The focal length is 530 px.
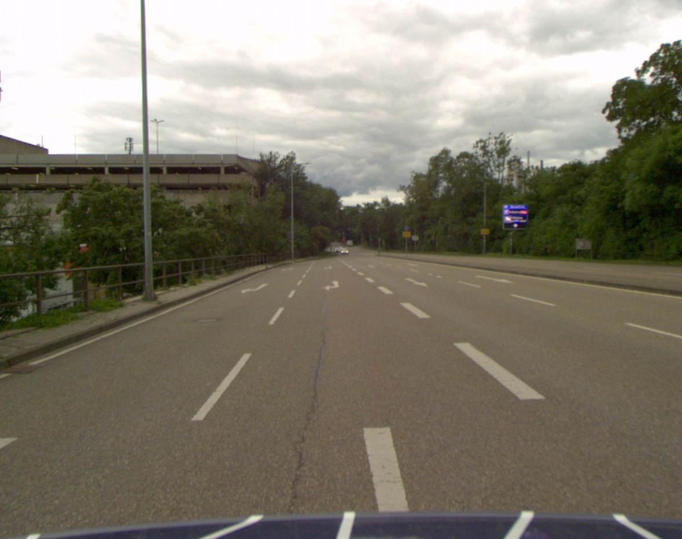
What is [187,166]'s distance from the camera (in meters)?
73.7

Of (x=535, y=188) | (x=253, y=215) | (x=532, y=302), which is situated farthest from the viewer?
(x=535, y=188)

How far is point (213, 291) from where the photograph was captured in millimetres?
20550

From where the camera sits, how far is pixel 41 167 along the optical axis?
2916 inches

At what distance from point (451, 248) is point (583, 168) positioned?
35.7 metres

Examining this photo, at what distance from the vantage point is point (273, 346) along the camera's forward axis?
9136mm

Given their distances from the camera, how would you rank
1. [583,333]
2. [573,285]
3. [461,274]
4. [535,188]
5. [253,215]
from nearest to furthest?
1. [583,333]
2. [573,285]
3. [461,274]
4. [253,215]
5. [535,188]

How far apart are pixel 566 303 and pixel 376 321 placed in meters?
5.41

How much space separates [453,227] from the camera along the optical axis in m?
74.3

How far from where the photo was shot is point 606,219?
34102 millimetres

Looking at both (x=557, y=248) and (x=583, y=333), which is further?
(x=557, y=248)

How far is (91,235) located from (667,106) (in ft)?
105

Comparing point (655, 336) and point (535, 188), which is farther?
point (535, 188)

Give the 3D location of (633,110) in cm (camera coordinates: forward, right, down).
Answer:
(3005, 1716, -926)

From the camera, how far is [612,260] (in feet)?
113

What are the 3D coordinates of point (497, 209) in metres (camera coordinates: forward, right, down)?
(62.59, 18.94, -7.25)

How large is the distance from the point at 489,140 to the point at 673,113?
115 ft

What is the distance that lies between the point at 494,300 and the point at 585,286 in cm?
466

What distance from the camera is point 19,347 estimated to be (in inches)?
353

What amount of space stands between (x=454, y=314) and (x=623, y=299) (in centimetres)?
510

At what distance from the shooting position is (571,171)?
45.2 metres

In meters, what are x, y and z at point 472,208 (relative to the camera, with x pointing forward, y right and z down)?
(66.10, 16.90, -7.82)

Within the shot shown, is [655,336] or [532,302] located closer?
[655,336]
